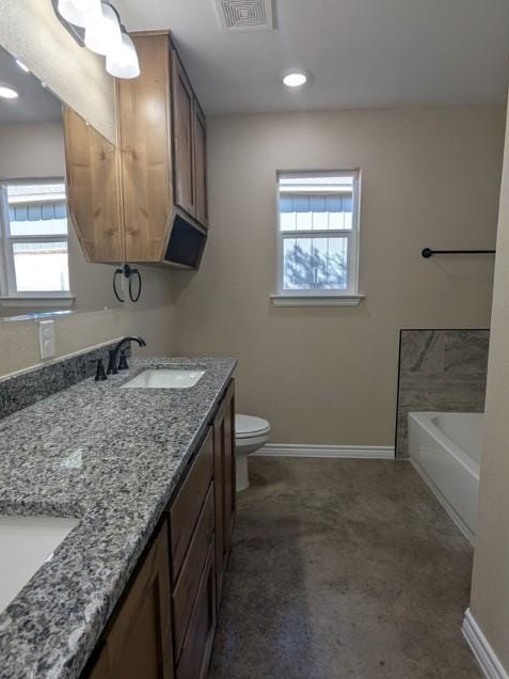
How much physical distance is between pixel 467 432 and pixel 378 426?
0.61 meters

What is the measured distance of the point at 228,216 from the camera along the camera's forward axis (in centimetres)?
266

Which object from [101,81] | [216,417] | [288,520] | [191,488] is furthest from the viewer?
[288,520]

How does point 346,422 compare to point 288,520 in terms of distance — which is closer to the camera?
point 288,520

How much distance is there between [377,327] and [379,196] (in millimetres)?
905

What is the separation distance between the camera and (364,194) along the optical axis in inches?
102

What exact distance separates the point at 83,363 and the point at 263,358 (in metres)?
1.51

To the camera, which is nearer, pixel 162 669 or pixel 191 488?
pixel 162 669

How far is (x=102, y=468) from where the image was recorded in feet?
2.45

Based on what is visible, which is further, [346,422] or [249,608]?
[346,422]

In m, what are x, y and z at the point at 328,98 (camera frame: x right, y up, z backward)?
(0.46, 1.52, -2.36)

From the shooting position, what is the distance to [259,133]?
8.44 feet

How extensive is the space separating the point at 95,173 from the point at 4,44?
0.56 metres

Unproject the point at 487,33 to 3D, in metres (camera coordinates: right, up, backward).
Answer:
(1.10, 1.45, -1.79)

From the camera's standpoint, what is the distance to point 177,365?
1.80 m

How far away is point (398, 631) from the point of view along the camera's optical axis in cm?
140

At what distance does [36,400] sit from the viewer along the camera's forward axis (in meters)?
1.17

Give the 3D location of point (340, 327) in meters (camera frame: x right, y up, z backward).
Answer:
(0.63, 0.09, -2.71)

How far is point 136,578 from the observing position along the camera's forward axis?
583 mm

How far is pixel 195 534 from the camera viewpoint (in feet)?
3.27

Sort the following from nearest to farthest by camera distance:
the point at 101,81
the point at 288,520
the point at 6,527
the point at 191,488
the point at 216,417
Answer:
1. the point at 6,527
2. the point at 191,488
3. the point at 216,417
4. the point at 101,81
5. the point at 288,520

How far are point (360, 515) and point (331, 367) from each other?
102 centimetres

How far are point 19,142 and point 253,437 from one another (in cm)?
173
